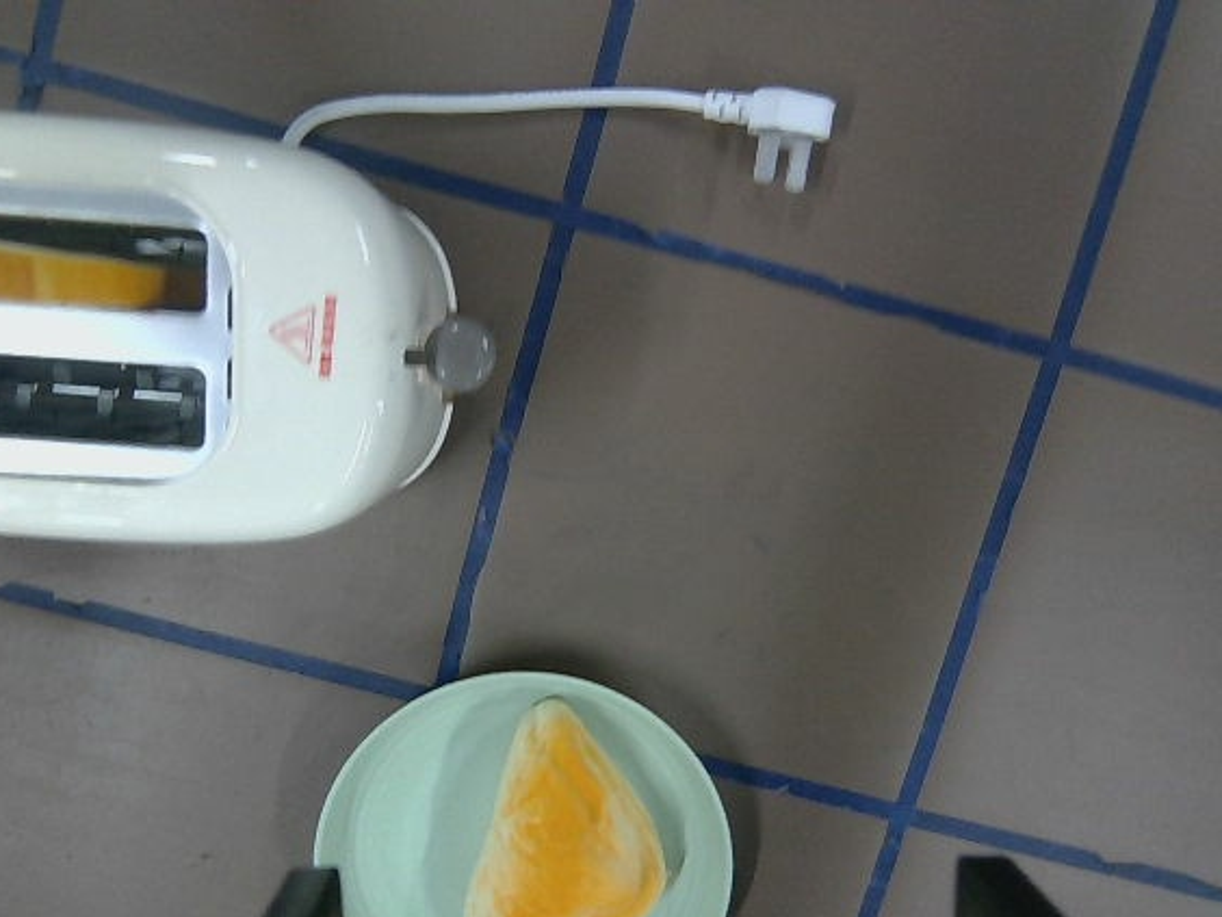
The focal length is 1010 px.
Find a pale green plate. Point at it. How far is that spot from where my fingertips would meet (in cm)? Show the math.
Where the fingertips would meet: at (642, 885), depth ≈ 16.0 cm
Pale green plate: at (406, 814), depth ≈ 48.0 cm
Ahead = object depth − fingertip depth = 48.0 − 16.0 = 32.0 cm
Right of the fingertips ≈ -8.9 cm
Down from the fingertips ≈ 8.1 cm
Distance = √(ahead² + right² + down²) = √(32.0² + (-8.9)² + 8.1²) = 34.2 cm
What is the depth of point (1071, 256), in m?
0.456
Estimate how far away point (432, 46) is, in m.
0.436
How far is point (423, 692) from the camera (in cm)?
48.0
